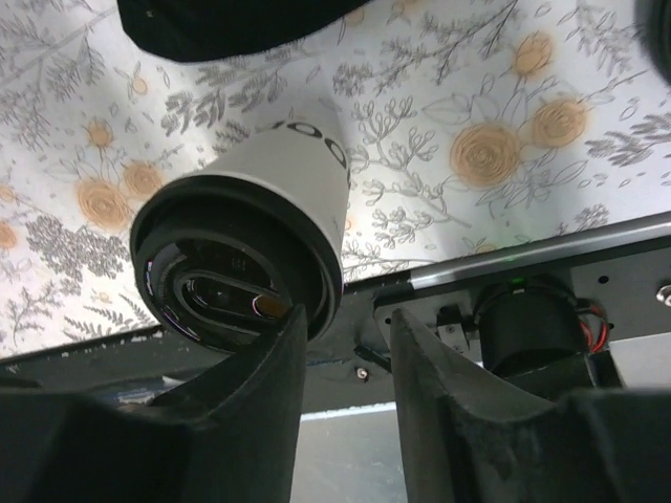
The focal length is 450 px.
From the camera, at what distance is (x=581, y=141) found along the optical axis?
243 millimetres

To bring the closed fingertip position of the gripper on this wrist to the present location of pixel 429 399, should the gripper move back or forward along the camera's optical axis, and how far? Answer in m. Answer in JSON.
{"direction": "back", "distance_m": 0.075}

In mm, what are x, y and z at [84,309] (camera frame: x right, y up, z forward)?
(-215, -50, 393)

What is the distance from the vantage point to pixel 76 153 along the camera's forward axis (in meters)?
0.308

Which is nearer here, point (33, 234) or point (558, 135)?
point (558, 135)

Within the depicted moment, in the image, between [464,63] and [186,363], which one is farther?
[186,363]

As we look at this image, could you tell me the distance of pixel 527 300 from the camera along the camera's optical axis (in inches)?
10.60

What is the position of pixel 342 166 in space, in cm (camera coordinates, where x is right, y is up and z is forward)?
(0.4, 4.6, 24.6)

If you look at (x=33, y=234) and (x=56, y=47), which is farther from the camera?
(x=33, y=234)

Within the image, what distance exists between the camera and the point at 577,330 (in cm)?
25.4

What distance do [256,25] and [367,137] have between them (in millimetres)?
83

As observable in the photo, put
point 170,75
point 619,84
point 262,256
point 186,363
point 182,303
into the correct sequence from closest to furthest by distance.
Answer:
point 262,256 < point 182,303 < point 619,84 < point 170,75 < point 186,363

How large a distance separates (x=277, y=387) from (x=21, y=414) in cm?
5.8

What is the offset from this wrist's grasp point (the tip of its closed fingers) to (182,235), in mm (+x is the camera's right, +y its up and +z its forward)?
(-58, 26, 13)

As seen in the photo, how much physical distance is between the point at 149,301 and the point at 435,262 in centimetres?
18.4

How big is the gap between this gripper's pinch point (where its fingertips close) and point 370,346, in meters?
0.211

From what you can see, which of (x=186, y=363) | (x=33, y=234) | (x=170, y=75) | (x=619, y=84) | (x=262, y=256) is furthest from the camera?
(x=186, y=363)

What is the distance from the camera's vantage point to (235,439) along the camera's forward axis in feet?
0.188

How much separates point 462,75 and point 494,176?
0.201ft

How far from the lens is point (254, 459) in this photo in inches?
2.60

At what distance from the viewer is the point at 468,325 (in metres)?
0.315

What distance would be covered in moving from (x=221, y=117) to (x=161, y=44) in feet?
0.164

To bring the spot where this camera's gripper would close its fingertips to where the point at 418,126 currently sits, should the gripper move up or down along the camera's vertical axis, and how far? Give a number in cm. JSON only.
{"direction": "up", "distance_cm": 9.1}

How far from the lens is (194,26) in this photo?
0.222 meters

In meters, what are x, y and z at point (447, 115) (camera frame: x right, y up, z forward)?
(0.062, 0.075, 0.249)

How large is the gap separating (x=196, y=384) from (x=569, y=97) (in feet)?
0.770

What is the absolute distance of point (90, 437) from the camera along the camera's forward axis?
33mm
